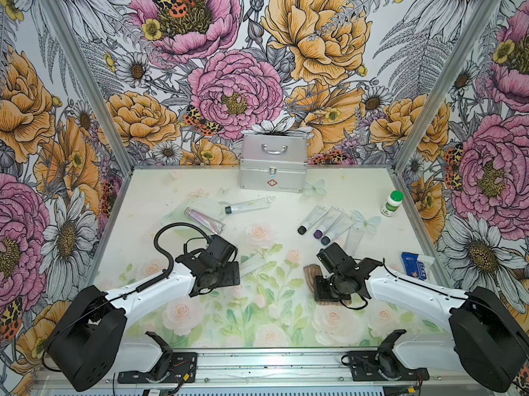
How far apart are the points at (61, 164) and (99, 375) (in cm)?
63.8
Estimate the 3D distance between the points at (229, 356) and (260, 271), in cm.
26.0
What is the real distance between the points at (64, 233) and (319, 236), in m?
0.82
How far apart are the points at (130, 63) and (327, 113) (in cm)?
71.1
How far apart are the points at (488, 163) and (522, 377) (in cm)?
55.6
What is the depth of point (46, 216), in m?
0.78
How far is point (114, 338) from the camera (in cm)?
43.1
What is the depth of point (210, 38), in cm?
87.1
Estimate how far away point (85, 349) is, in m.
0.42
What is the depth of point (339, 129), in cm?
111.7
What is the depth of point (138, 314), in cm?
48.6
